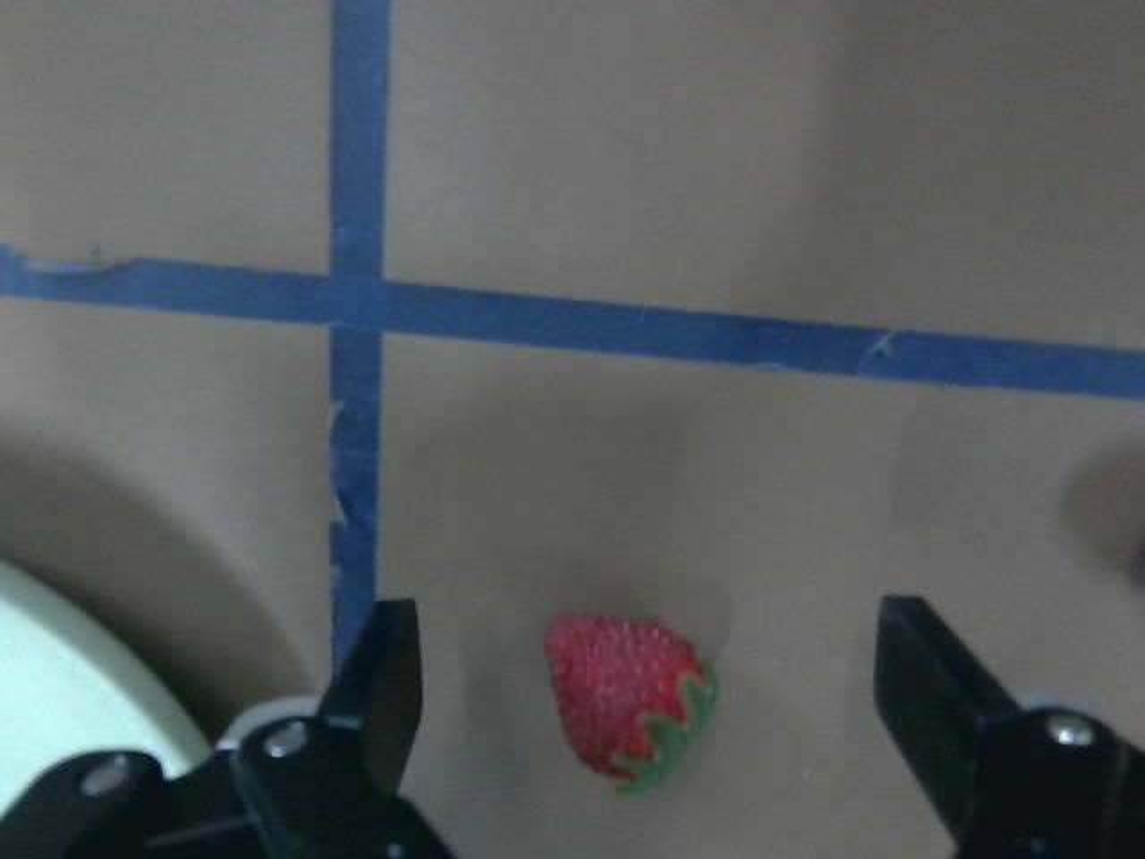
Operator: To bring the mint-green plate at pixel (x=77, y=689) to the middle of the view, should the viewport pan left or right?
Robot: left
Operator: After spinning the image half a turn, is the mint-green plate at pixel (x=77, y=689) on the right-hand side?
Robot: yes
